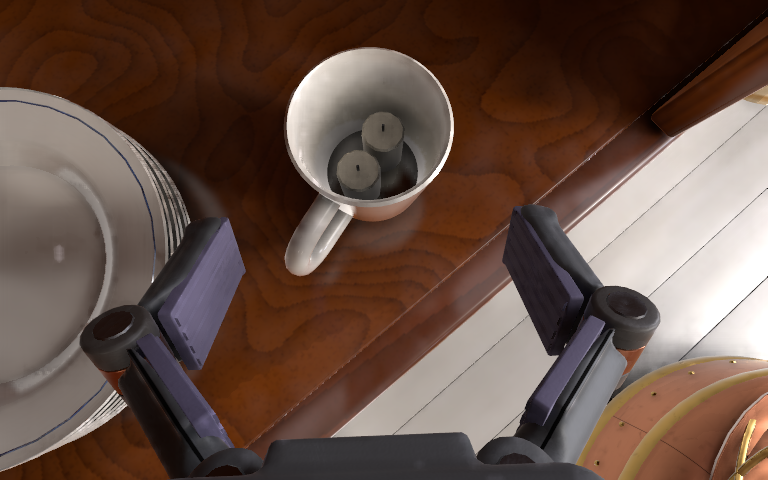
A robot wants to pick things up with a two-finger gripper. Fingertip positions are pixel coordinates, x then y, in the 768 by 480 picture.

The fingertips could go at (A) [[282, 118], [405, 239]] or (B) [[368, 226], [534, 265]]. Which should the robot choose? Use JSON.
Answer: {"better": "A", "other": "finger_hits_object"}

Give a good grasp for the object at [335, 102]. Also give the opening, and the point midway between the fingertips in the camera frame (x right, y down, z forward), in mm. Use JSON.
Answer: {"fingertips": [[291, 174], [451, 162]], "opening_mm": 90, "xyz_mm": [-7, -40, 212]}

